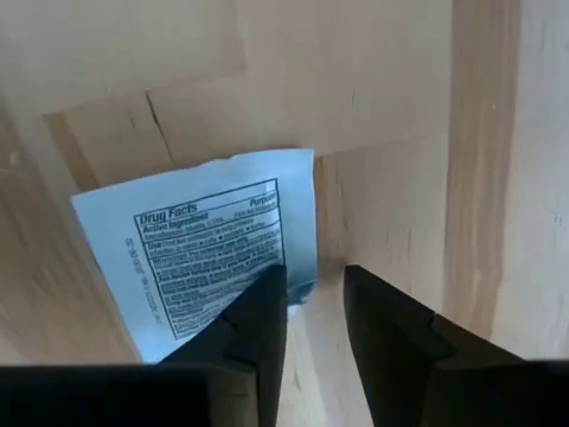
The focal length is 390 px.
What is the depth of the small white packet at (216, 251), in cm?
10.8
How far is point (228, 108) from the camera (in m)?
0.084
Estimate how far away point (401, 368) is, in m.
0.067
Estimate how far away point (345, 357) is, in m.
0.131
